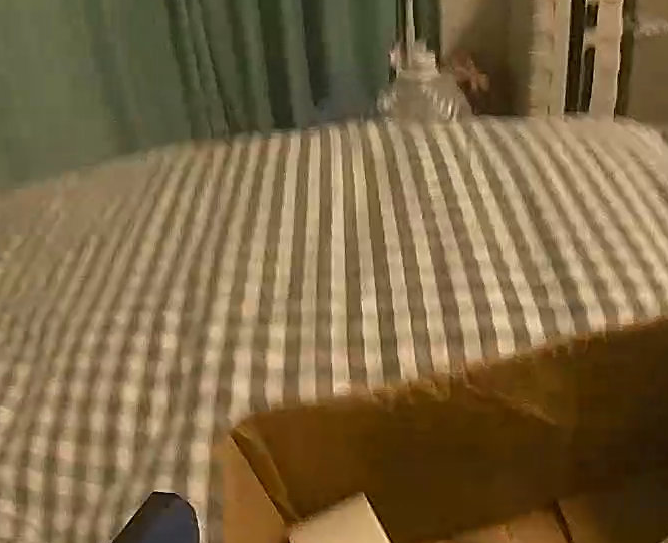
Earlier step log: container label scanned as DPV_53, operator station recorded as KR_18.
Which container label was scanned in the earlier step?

The container label scanned was DPV_53.

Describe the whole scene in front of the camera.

An open brown cardboard box sits in front of a broad surface covered with a checked cloth in pale and grey-brown tones. Behind it hang green curtains, next to a pale ornate object and some white upright shapes. A dark rounded tip pokes in at the bottom edge.

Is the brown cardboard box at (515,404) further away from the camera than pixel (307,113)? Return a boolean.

false

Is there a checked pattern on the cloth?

Yes, it is checked.

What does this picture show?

It shows an open cardboard box by a checked cloth, with a green curtain in the background.

